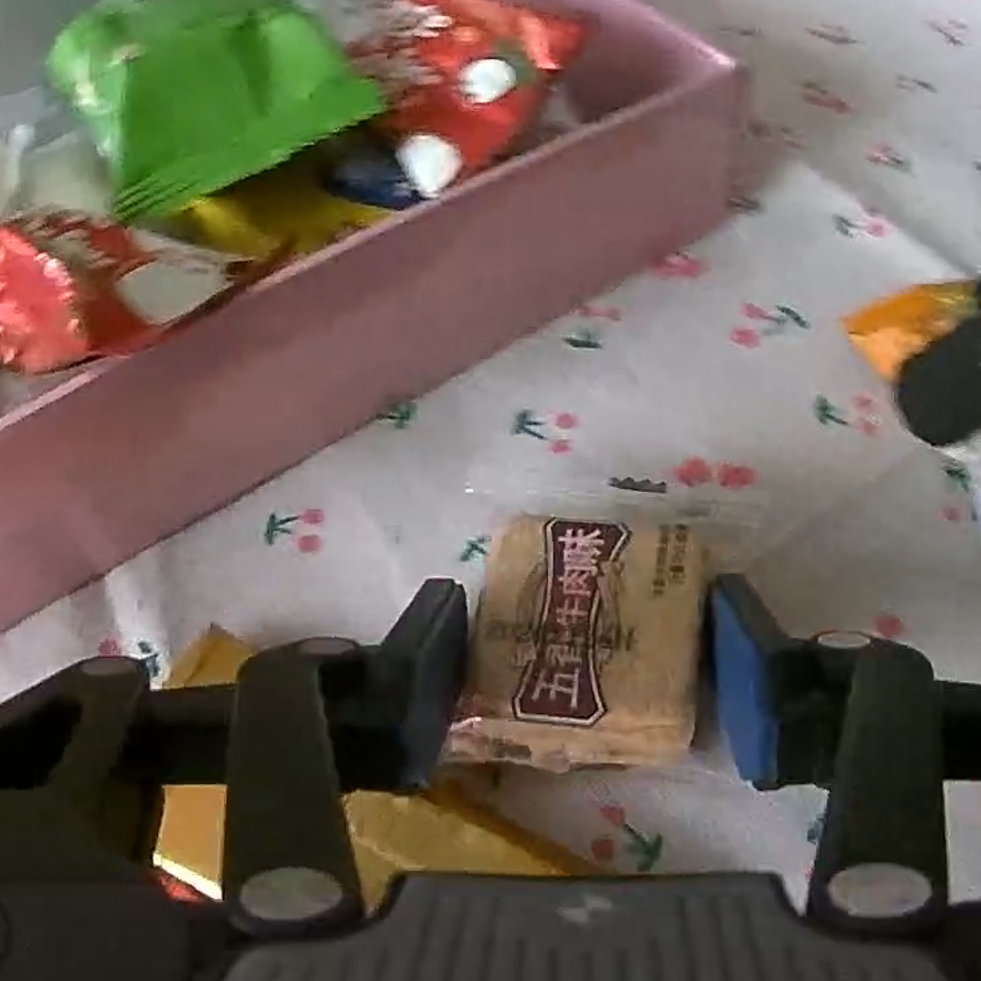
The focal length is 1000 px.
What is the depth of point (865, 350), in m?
0.205
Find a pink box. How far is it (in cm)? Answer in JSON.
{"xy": [267, 450], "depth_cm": 18.0}
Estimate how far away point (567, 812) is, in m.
0.144
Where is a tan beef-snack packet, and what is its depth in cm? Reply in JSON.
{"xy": [591, 639], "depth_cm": 13.9}
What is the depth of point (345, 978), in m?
0.051
